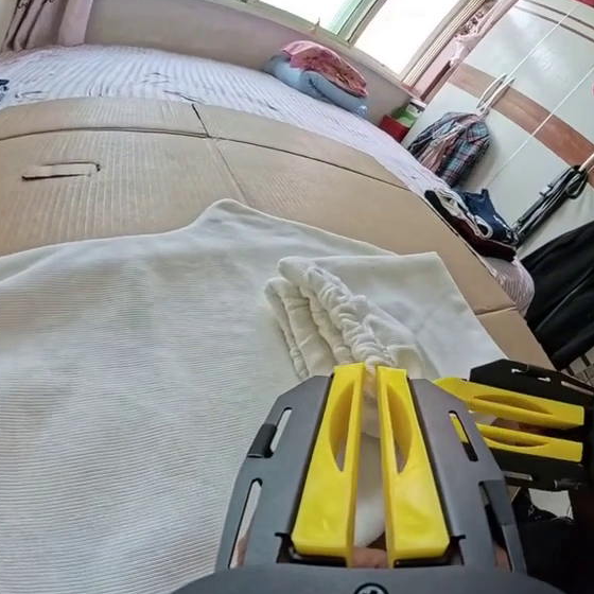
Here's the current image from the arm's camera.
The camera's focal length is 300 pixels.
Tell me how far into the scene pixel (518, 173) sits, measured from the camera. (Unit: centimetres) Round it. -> Around 215 centimetres.
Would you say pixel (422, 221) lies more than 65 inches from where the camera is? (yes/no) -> No.
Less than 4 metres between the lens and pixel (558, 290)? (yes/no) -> Yes.
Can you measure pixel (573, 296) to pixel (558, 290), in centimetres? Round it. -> Around 13 centimetres.
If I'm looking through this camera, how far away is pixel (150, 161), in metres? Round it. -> Around 0.51 metres.
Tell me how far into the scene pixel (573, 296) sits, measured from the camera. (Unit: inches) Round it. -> Around 64 inches.
